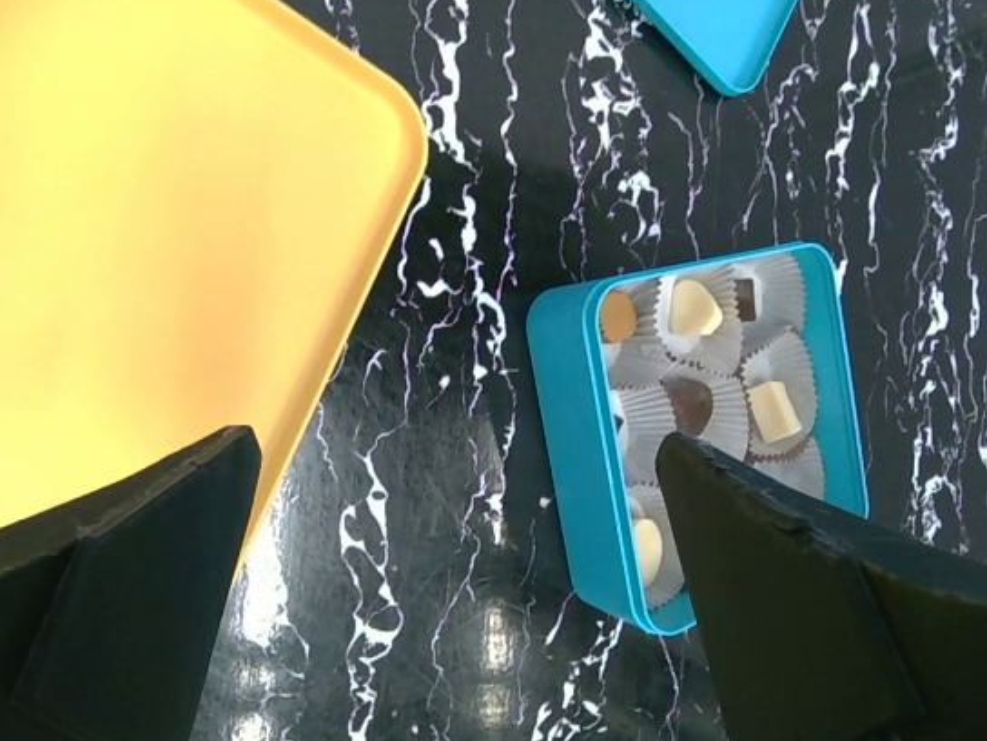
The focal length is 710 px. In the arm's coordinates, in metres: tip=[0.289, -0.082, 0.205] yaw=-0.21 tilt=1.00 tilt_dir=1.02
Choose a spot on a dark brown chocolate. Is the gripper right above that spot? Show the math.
Dark brown chocolate: at (692, 398)
Where the gripper would land: (265, 418)
Error right in the image ≈ 0.235 m
Error up in the image ≈ 0.011 m
Image right, in the arm's axes = (cos(yaw), sin(yaw)) = (cos(-0.21), sin(-0.21)) = (0.978, -0.208)
Image up, in the arm's axes = (-sin(yaw), cos(yaw)) = (0.208, 0.978)
Move = error right · image right + error up · image up = 0.235 · (0.978, -0.208) + 0.011 · (0.208, 0.978) = (0.232, -0.038) m
Goal = tip + move = (0.289, -0.082) + (0.232, -0.038) = (0.521, -0.120) m
Distance to move = √(0.232² + (-0.038)²) = 0.235 m
Lined up (within 0.02 m)? 0.235 ≥ 0.02, so no
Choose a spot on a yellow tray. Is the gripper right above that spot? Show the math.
Yellow tray: at (147, 180)
Where the gripper would land: (265, 418)
Error right in the image ≈ -0.052 m
Error up in the image ≈ 0.101 m
Image right, in the arm's axes = (cos(yaw), sin(yaw)) = (cos(-0.21), sin(-0.21)) = (0.978, -0.208)
Image up, in the arm's axes = (-sin(yaw), cos(yaw)) = (0.208, 0.978)
Move = error right · image right + error up · image up = -0.052 · (0.978, -0.208) + 0.101 · (0.208, 0.978) = (-0.030, 0.110) m
Goal = tip + move = (0.289, -0.082) + (-0.030, 0.110) = (0.259, 0.028) m
Distance to move = √((-0.030)² + 0.110²) = 0.114 m
Lined up (within 0.02 m)? 0.114 ≥ 0.02, so no
